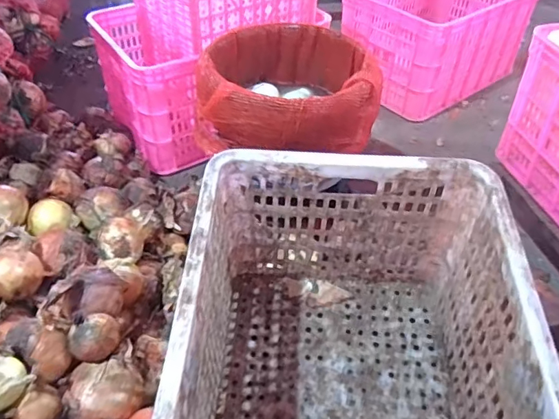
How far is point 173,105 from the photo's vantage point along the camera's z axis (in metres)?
1.120

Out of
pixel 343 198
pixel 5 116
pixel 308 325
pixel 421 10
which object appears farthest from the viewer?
pixel 421 10

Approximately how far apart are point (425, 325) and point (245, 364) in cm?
27.9

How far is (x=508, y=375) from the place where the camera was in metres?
0.530

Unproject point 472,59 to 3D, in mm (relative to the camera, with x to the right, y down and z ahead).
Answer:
(557, -434, 1429)

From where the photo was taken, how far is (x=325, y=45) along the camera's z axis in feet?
3.307

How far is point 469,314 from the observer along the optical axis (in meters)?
0.653

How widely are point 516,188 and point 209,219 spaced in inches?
29.64

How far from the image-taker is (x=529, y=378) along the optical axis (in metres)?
0.485

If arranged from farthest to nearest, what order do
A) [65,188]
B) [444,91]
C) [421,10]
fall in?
[421,10] → [444,91] → [65,188]

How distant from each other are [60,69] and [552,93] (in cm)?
139.7

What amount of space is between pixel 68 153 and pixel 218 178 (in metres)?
0.561

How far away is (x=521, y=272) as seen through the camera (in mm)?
525

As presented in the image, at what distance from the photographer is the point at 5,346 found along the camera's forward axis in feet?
2.077

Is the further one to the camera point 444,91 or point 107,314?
point 444,91

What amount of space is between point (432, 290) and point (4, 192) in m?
0.768

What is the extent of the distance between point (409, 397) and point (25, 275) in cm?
60.2

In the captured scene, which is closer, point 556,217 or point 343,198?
point 343,198

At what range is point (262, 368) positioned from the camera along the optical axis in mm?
734

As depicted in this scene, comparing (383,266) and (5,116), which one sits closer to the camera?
(383,266)

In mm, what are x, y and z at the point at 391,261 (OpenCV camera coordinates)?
(171, 78, 777)

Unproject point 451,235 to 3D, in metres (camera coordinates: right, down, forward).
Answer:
(0.243, 0.036, 0.714)

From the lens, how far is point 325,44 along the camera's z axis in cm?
100.7
